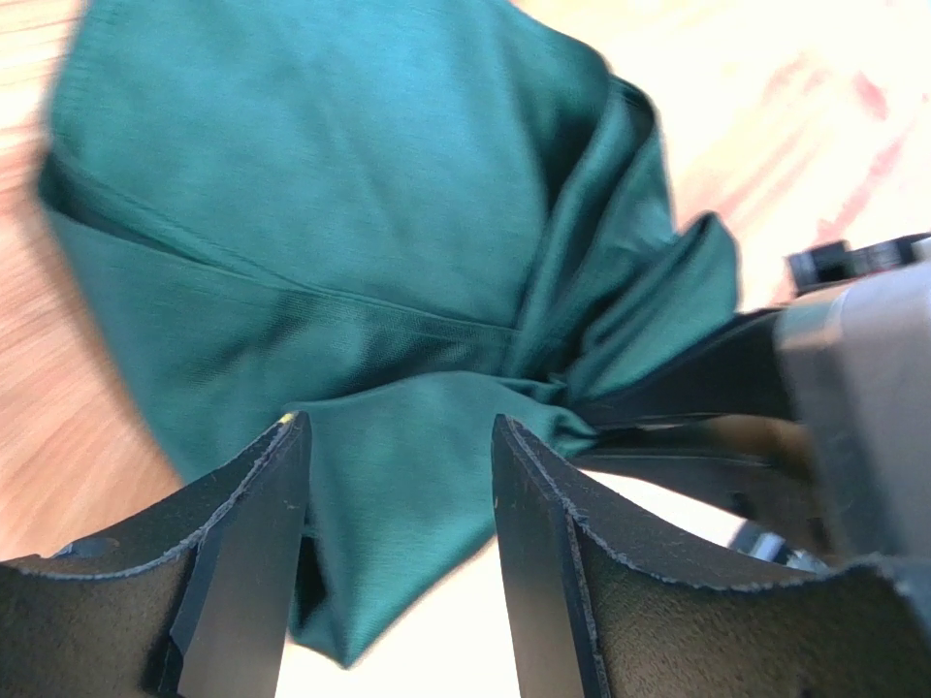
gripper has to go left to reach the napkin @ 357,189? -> yes
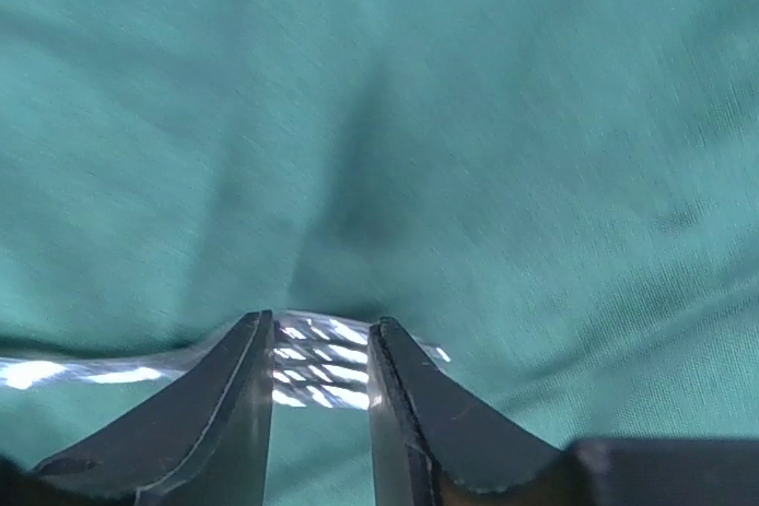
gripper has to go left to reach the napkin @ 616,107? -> no
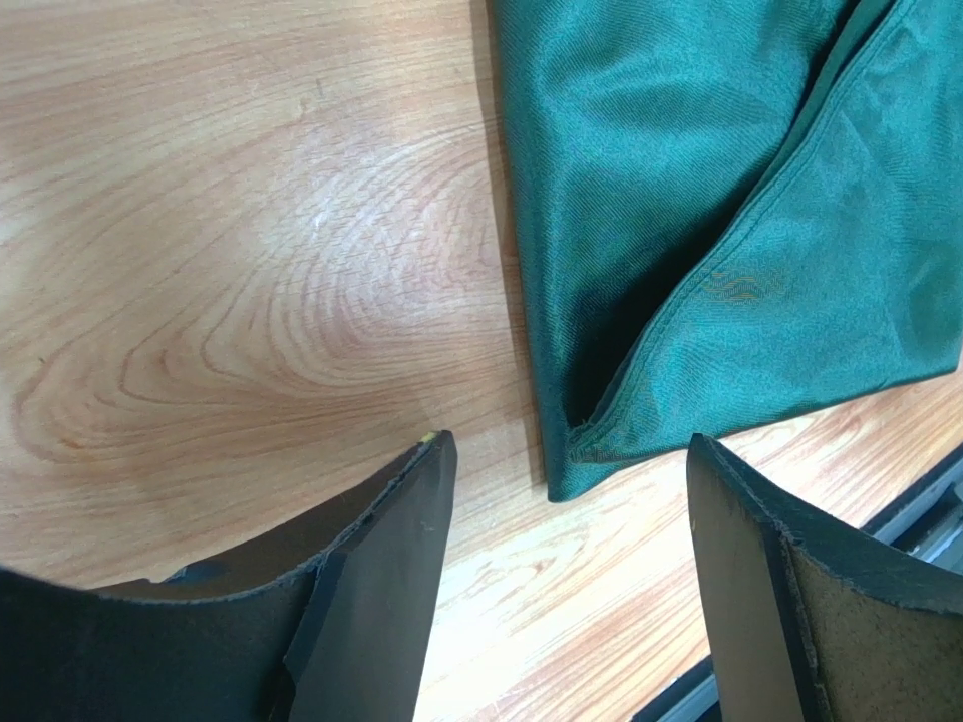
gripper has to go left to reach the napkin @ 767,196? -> no
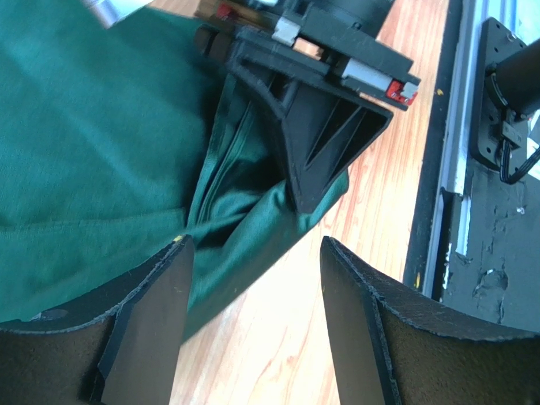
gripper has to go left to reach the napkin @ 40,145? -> yes
